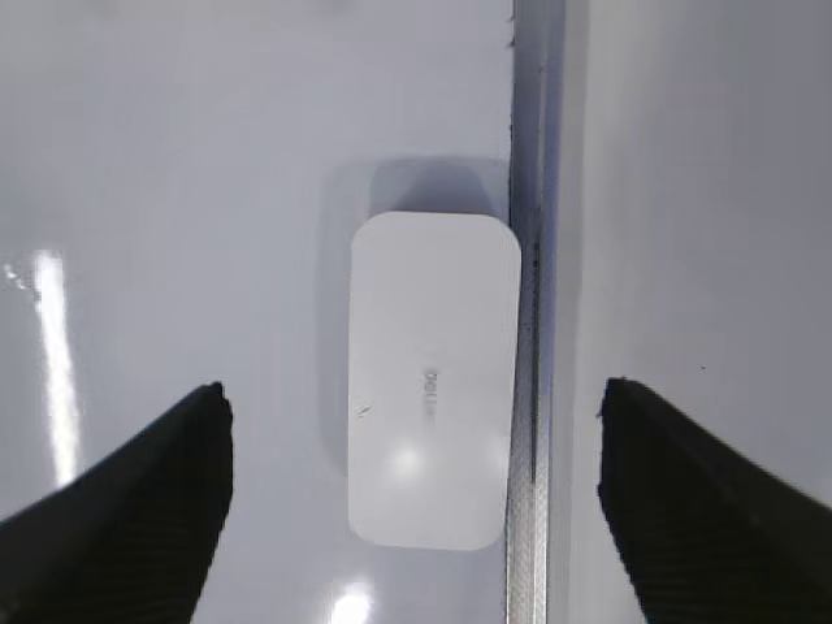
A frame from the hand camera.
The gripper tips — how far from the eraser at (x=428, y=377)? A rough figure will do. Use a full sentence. The eraser at (x=428, y=377) is located 5 in from the end effector's fingertips.
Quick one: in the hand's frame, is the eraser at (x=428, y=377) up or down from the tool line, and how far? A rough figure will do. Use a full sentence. The TCP, moving up or down in the end effector's frame to center on the eraser at (x=428, y=377), needs to go 2 in down.
